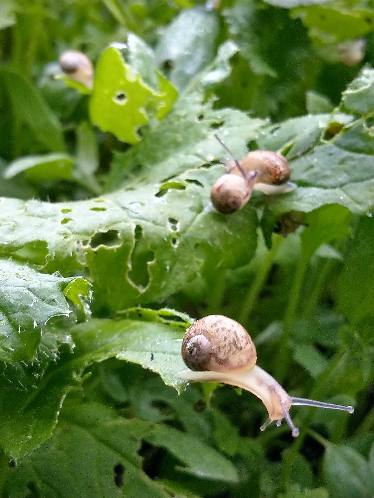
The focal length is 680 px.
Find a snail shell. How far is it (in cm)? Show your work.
Location: (218, 345)
Edge pixels: (182, 341), (255, 350)
Apparent span = sqrt((255 - 182)**2 + (350 - 341)**2) = 74 px
Actual span ~ 1.3 cm
Depth = focal length * actual span / apparent span = 680 * 1.3 / 74 = 11.9 cm
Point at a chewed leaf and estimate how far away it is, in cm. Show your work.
Location: (128, 91)
Edge pixels: (120, 139), (137, 37)
Apparent span = sqrt((137 - 120)**2 + (139 - 37)**2) = 103 px
Actual span ~ 2.4 cm
Depth = focal length * actual span / apparent span = 680 * 2.4 / 103 = 15.8 cm
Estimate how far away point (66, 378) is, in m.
0.119
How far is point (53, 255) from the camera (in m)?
0.122
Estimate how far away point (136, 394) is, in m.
0.150
